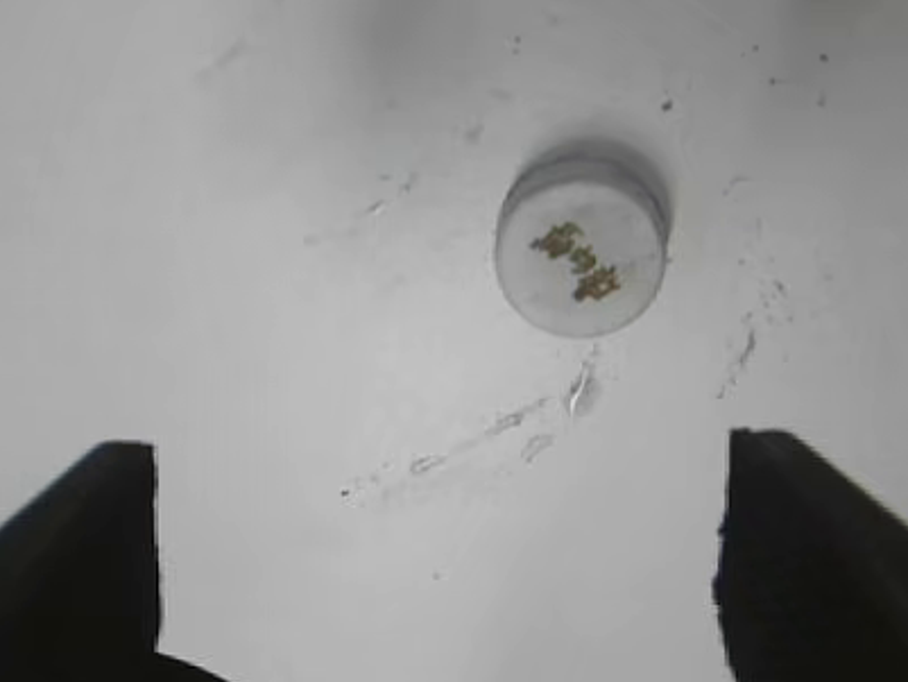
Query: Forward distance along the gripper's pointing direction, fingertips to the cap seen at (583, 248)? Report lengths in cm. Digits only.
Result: 6.8
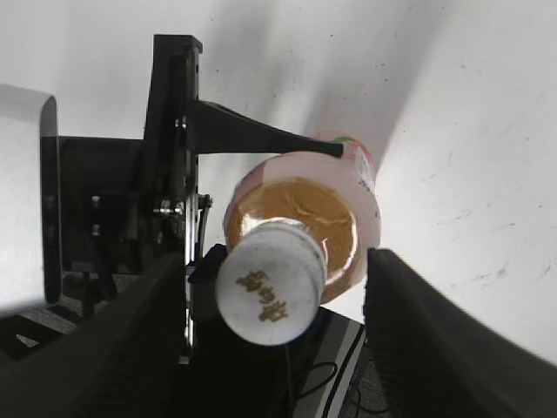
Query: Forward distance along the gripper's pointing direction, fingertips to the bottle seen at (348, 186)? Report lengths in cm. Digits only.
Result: 4.3
